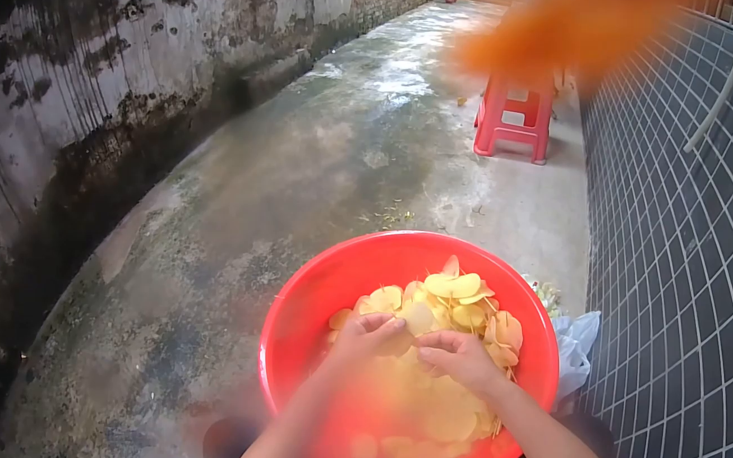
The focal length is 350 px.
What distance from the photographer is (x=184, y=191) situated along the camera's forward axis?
1569 millimetres

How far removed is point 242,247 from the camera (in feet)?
4.277

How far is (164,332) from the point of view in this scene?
3.328 feet

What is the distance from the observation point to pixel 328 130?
1.905m

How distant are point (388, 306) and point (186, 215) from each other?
3.851ft

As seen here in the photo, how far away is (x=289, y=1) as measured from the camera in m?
2.178

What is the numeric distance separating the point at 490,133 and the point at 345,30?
233.8 centimetres

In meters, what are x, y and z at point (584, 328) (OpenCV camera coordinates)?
(0.635, 0.296, 0.836)

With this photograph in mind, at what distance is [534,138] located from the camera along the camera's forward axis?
1576 millimetres

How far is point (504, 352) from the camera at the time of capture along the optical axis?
1.954 ft

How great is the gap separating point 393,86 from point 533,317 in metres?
2.204

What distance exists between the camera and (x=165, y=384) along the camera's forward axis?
0.872m

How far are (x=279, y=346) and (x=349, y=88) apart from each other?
2184mm

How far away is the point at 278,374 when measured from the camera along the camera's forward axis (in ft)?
1.783

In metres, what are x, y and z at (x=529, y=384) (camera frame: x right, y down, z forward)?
(0.290, 0.286, 0.532)

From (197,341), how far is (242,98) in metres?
1.620

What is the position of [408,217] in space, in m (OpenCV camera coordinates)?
(0.171, -0.047, 1.392)

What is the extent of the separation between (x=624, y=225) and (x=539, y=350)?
2.113 ft
